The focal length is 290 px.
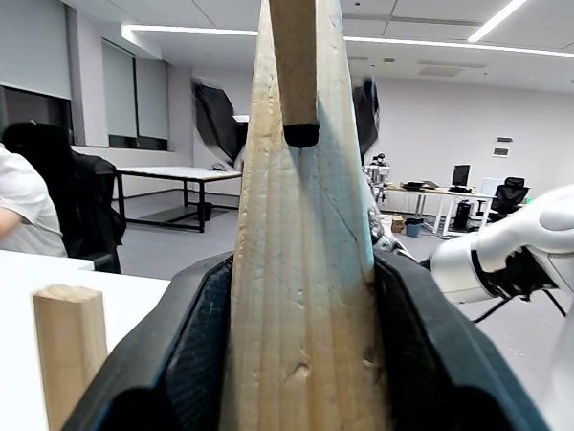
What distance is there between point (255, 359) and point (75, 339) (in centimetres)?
17.0

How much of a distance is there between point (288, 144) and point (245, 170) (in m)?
0.02

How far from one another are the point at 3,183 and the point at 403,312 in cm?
123.3

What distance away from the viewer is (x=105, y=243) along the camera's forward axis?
1.17 meters

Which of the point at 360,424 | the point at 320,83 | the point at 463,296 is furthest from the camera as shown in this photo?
the point at 463,296

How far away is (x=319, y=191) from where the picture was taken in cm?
8.9

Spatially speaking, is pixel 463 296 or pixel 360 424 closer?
pixel 360 424

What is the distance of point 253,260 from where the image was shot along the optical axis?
0.08 meters

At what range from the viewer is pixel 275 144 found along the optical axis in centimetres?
9.8

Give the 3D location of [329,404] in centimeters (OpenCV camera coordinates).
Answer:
(1.0, 4.3, 6.3)

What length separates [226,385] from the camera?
0.07 m

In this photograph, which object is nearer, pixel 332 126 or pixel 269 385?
pixel 269 385

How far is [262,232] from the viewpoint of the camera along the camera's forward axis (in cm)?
8.4

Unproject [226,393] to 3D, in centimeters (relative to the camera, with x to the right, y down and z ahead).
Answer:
(-1.5, 4.2, 6.7)

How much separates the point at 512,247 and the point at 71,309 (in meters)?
0.37

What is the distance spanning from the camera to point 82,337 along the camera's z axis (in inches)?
7.06

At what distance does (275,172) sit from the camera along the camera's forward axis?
0.305 ft

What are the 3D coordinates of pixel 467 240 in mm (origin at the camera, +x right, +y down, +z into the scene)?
(204, 29, 323)

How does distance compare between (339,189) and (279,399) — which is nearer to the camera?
(279,399)

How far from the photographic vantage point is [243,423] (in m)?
0.06

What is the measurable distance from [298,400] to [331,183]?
0.196 ft

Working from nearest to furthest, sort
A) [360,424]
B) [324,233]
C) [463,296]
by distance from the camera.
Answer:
[360,424] → [324,233] → [463,296]

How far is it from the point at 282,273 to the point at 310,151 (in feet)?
0.14
